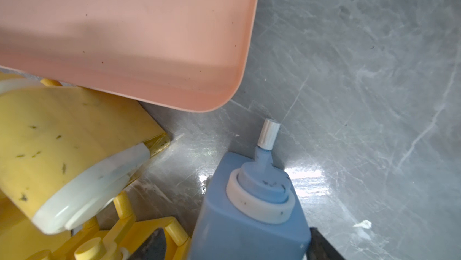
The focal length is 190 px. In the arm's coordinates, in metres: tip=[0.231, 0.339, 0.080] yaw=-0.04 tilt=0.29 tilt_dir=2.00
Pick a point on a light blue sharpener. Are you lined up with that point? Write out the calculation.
Light blue sharpener: pixel (245, 251)
Going straight down, the gripper lands at: (237, 238)
Gap right in the picture ≈ 0.005 m
Gap up in the picture ≈ 0.004 m
Picture right, in the arm's axes = (cos(yaw), sin(yaw)) = (cos(-0.04), sin(-0.04)) = (0.999, -0.040)
Picture up, in the arm's axes = (-sin(yaw), cos(yaw)) = (0.040, 0.999)
Move = gap right × picture right + gap up × picture up = 0.005 × (0.999, -0.040) + 0.004 × (0.040, 0.999) = (0.005, 0.004) m
Goal = tip + move = (0.231, 0.339) + (0.005, 0.004) = (0.236, 0.343) m
Distance to move = √(0.005² + 0.004²) = 0.006 m
Lined up (within 0.02 m)? 0.006 < 0.02, so yes
